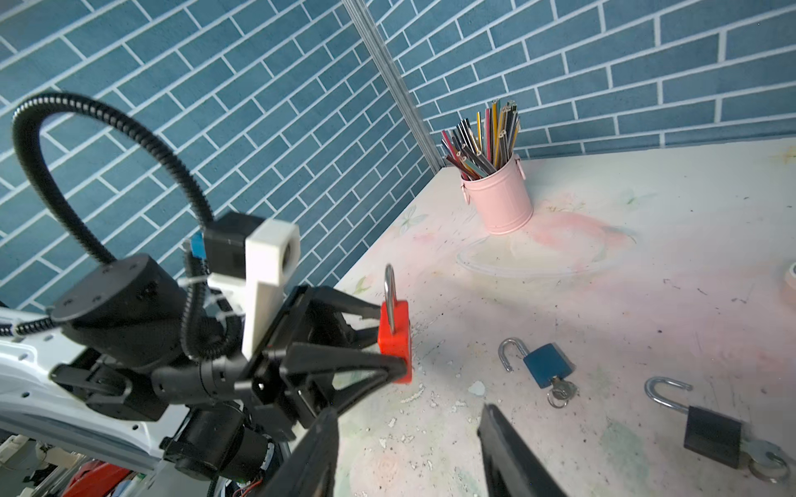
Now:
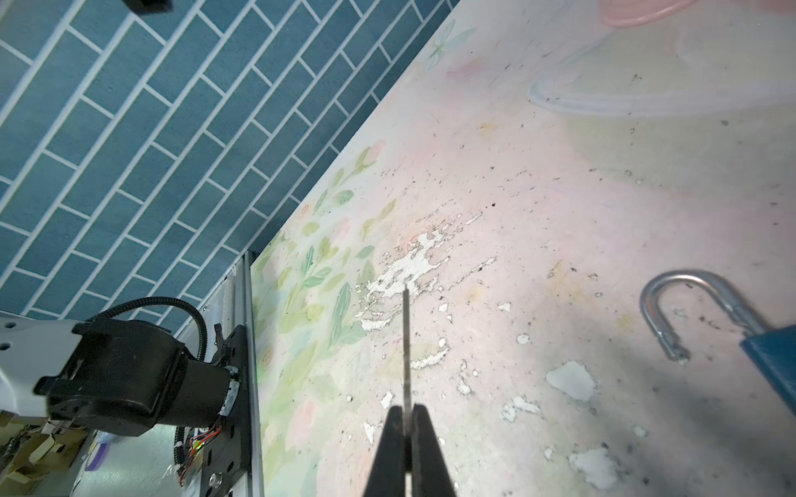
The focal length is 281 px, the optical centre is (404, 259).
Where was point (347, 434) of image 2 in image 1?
[368, 449]
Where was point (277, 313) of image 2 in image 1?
hidden
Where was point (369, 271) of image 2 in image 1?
hidden
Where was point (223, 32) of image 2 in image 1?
[278, 209]
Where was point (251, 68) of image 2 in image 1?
hidden
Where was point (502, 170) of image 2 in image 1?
[446, 296]
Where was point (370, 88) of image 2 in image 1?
[362, 237]
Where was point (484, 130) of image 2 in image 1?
[435, 274]
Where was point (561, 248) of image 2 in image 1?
[472, 333]
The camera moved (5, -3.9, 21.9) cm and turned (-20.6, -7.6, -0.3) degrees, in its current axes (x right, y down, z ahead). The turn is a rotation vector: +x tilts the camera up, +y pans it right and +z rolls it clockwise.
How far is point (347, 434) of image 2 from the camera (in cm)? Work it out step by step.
Match in image 1: (368, 449)
Lens distortion: small, but non-square pixels can throw off triangulation
Depth ≈ 22.2 cm
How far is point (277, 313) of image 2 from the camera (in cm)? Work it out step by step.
Match in image 1: hidden, so can't triangulate
Depth ≈ 38.5 cm
